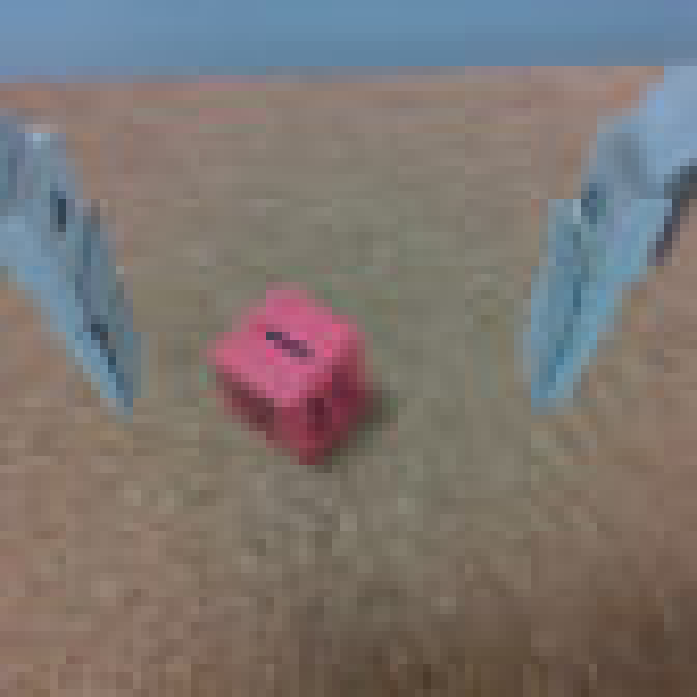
### How much is the distance from the pink block seen at (294, 377) to the surface at (502, 410) in inches? Roughly is fine. Tell me briefly.
Somewhere around 3 inches.

### Need to know the nearer one: the surface at (502, 87) or the surface at (502, 410). Tell me briefly.
I'd say the surface at (502, 410).

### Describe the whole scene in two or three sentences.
A pink cube with dark markings on its faces rests on a brown, speckled surface. Two pale gripper fingers reach in from the left and right sides, open around the space where the cube sits. A blue-grey band runs along the top of the picture.

### how about the surface at (460, 502), is it farther than 7 inches from the camera
yep

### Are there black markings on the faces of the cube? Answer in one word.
Yes

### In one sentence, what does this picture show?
It shows a pink cube with black marks lying on a brown surface between the two open fingers of a gripper.

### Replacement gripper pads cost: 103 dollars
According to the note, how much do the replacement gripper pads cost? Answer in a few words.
103 dollars

### Distance from camera: which is greater, the pink block seen at (294, 377) or the surface at (460, 302)? Tell me briefly.
The surface at (460, 302) is farther.

